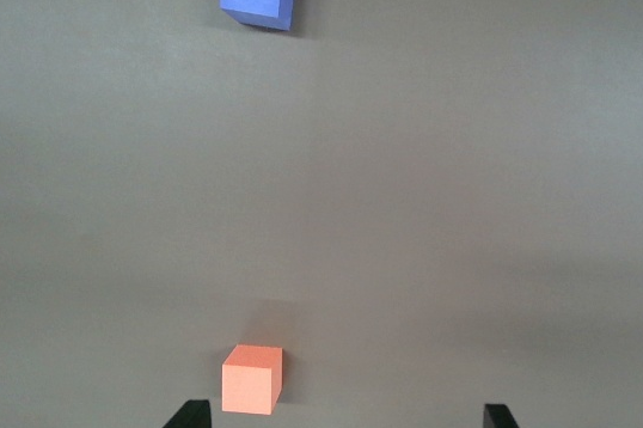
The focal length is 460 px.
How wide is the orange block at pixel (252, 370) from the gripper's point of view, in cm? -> approximately 7.2 cm
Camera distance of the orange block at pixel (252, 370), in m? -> approximately 0.557 m
